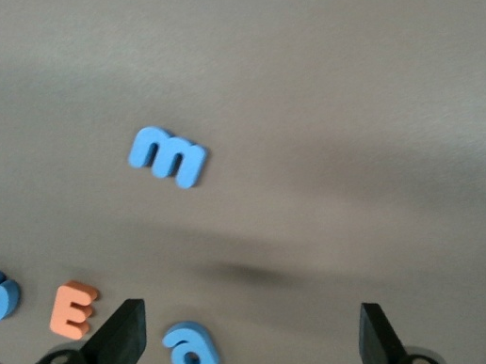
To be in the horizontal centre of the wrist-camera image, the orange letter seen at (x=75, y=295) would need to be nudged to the right.
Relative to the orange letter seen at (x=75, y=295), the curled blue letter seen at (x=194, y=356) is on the right in the image.
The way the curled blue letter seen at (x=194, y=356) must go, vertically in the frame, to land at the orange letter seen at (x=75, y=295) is up.
